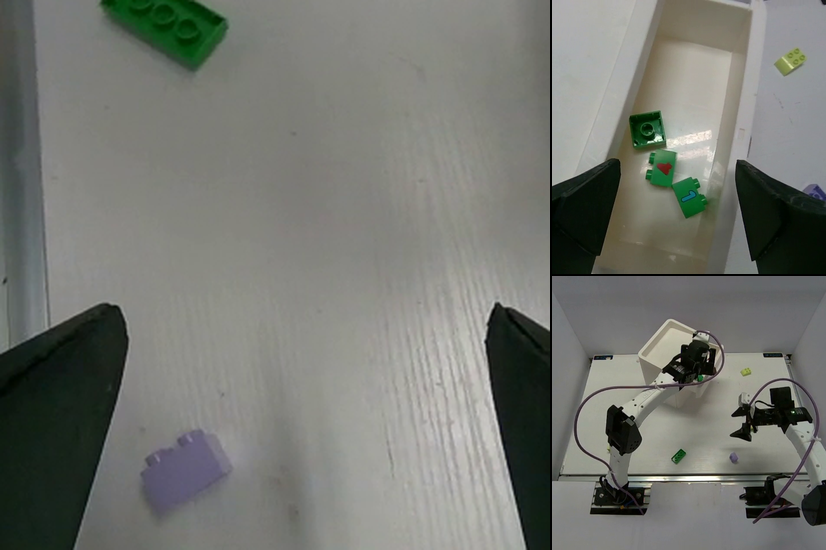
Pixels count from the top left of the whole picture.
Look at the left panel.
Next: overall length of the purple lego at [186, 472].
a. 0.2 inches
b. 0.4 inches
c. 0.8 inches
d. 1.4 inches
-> d.
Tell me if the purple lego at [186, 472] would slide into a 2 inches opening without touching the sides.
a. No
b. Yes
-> b.
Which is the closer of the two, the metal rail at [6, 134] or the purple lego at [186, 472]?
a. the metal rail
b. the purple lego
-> b.
